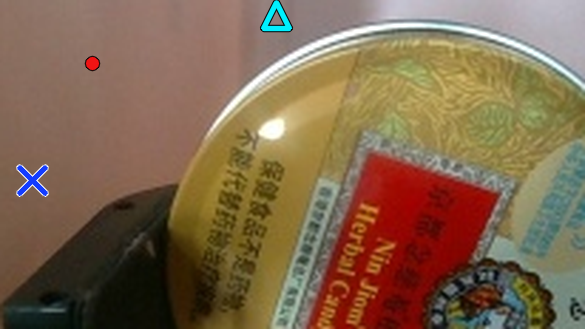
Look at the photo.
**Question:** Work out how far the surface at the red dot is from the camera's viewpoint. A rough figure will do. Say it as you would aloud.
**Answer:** One hundred seventy-four millimetres.

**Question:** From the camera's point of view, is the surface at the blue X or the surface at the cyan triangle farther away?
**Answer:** The surface at the blue X.

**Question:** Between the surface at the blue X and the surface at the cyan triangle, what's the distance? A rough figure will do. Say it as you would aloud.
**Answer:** Eighty-eight millimetres.

